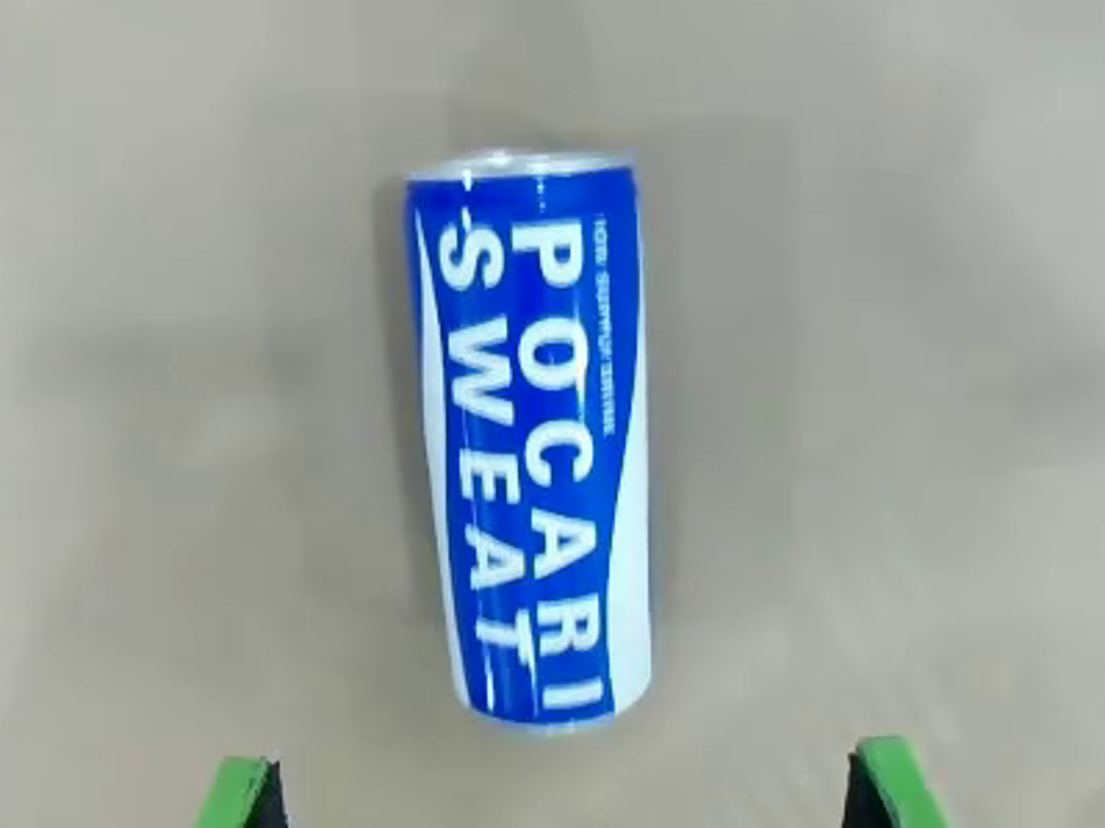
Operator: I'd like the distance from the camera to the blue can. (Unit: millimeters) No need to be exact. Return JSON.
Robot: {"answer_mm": 193}
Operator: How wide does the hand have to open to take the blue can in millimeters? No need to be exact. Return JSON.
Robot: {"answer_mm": 49}
